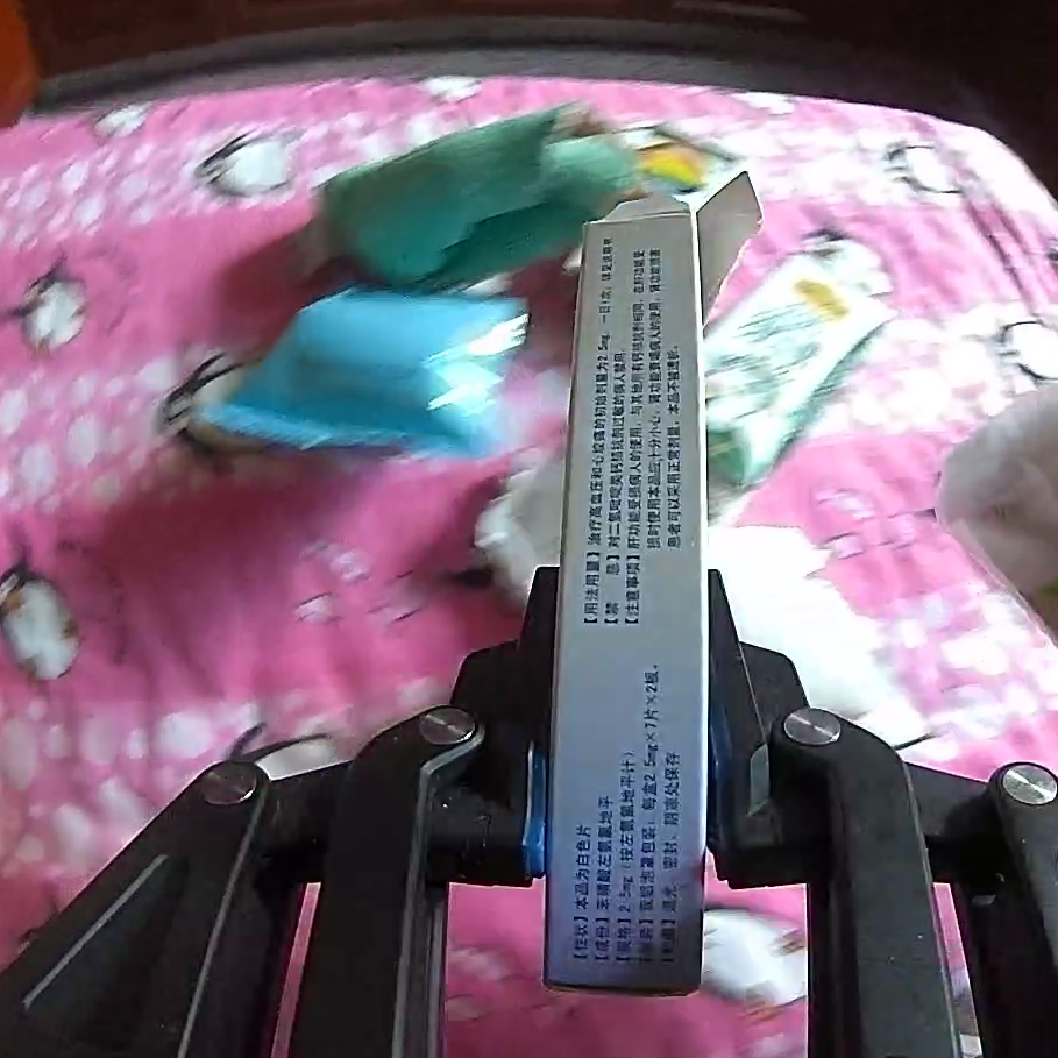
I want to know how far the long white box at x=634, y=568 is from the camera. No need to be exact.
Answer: Around 0.09 meters.
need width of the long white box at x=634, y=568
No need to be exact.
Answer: Approximately 0.02 meters.
